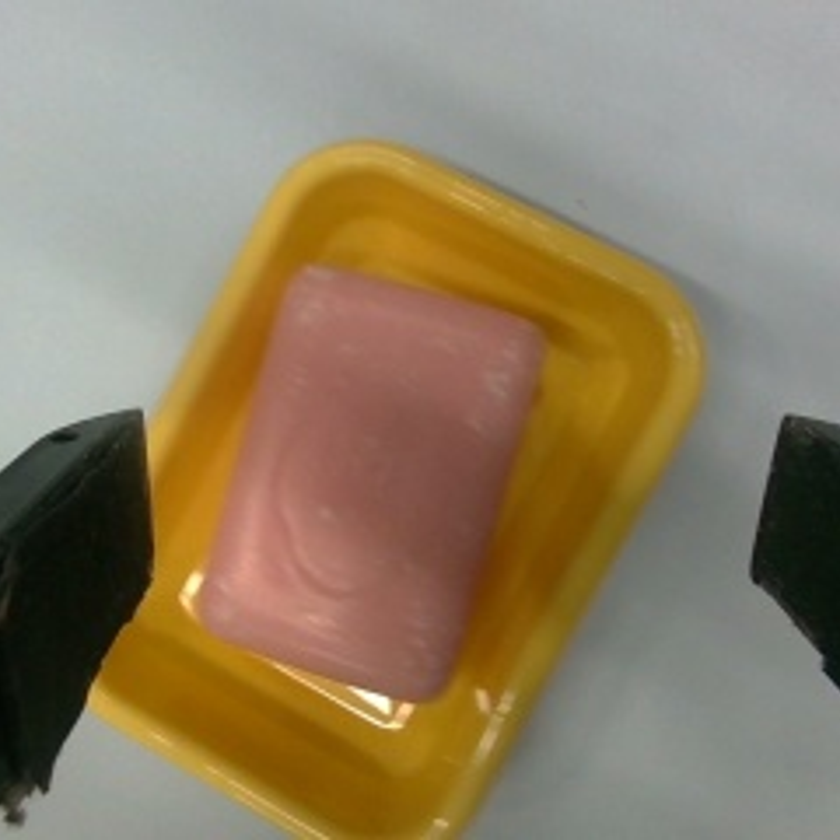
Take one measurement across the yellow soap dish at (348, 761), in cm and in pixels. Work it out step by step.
Actual size ≈ 12.8 cm
Edge pixels: (221, 789), (533, 210)
Size in the image = √((533 - 221)² + (789 - 210)²) = 658 px
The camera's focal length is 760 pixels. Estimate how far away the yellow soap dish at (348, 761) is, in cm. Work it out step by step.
Depth = focal length · actual size / size in the image = 760 · 12.8 / 658 = 14.8 cm
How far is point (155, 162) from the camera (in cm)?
19.2
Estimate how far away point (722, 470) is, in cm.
17.7
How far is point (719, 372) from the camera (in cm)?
17.8
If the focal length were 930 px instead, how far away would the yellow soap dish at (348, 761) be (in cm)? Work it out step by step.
Depth = focal length · actual size / size in the image = 930 · 12.8 / 658 = 18.1 cm
